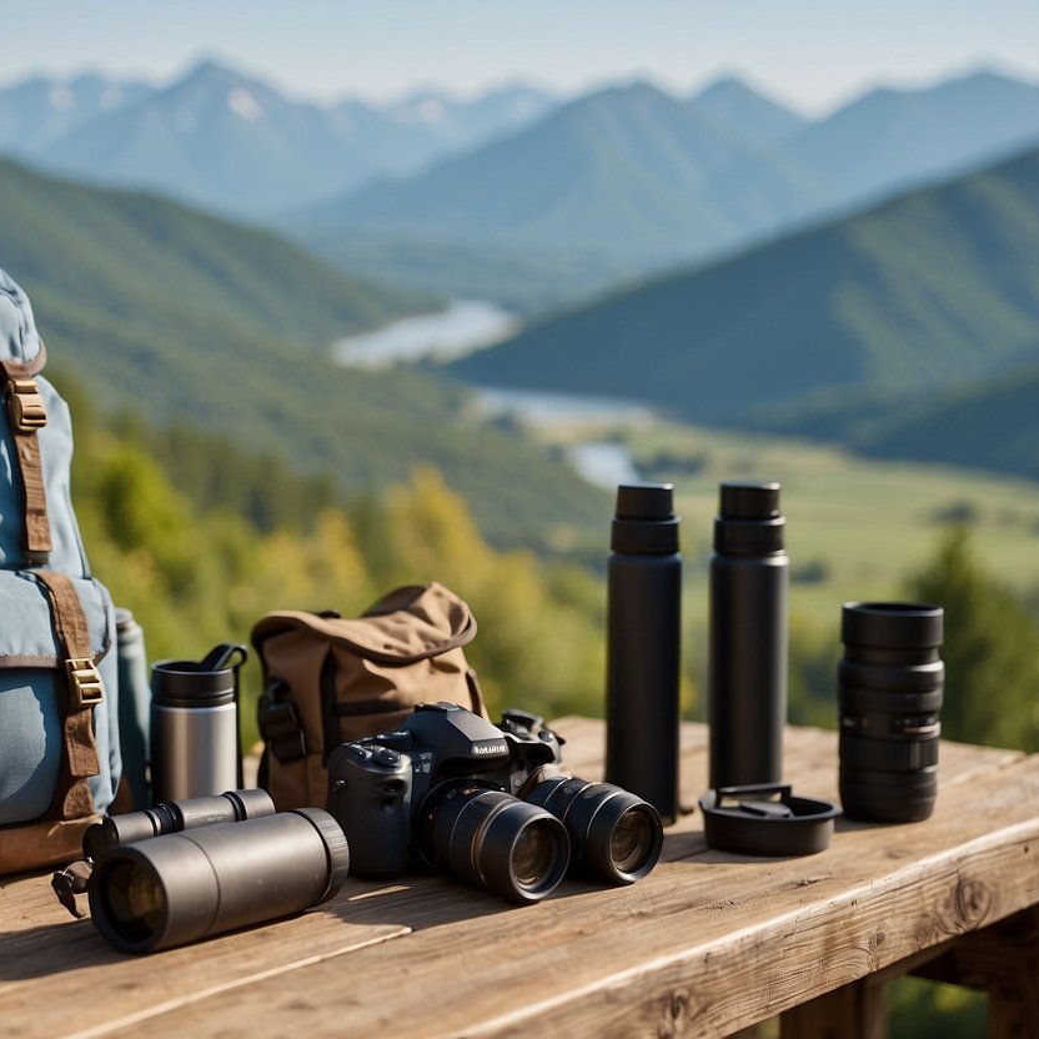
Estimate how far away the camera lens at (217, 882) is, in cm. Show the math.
Edges: (89, 912), (346, 843)
Physical size: about 29.5 cm
Size in pixels = sqrt((346 - 89)^2 + (912 - 843)^2) = 266 px
Focal length: about 1550 px
Distance = focal length * physical size / size in pixels = 1550 * 29.5 / 266 = 171.9 cm
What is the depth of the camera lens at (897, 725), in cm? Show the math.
Edges: (890, 602), (890, 824)
Physical size: about 32.6 cm
Size in pixels = 824 - 602 = 222 px
Distance = focal length * physical size / size in pixels = 1550 * 32.6 / 222 = 227.6 cm
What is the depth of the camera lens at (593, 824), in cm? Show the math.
Edges: (522, 796), (657, 862)
Physical size: about 19.1 cm
Size in pixels = sqrt((657 - 522)^2 + (862 - 796)^2) = 150 px
Distance = focal length * physical size / size in pixels = 1550 * 19.1 / 150 = 197.4 cm
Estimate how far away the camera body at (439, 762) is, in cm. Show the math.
Edges: (349, 847), (558, 741)
Physical size: about 30.2 cm
Size in pixels = sqrt((558 - 349)^2 + (847 - 741)^2) = 234 px
Distance = focal length * physical size / size in pixels = 1550 * 30.2 / 234 = 200.0 cm
